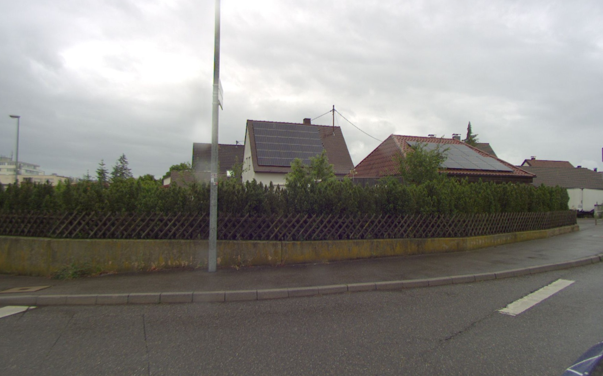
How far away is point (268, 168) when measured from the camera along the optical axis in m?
30.1

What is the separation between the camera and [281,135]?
33103mm

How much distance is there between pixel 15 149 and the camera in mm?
27284

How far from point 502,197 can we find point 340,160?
22002 millimetres

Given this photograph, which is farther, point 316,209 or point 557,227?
point 557,227

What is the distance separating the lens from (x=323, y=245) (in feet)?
26.5

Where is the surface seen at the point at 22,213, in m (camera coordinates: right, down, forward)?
(-6.49, 0.56, 8.18)

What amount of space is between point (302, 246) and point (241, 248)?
1.33 meters

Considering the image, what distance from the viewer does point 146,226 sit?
7.73 meters

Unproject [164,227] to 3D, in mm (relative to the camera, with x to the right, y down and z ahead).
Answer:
(-2967, 829, 7752)

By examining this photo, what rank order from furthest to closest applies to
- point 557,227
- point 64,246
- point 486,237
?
point 557,227
point 486,237
point 64,246

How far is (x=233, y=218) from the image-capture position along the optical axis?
308 inches

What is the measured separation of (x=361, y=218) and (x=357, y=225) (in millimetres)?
375

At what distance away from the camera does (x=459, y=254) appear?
30.3 ft

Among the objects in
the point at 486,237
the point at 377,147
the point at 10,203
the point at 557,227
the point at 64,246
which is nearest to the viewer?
the point at 64,246

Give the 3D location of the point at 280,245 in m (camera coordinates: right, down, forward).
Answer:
(-0.46, 1.18, 7.72)

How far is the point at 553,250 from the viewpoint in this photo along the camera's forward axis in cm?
937

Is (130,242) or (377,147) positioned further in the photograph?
(377,147)

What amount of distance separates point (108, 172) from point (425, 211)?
3840cm

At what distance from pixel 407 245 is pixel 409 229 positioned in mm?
395

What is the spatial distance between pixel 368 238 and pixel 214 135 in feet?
13.6

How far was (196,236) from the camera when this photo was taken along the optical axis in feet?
25.4

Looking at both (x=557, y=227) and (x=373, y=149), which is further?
(x=373, y=149)
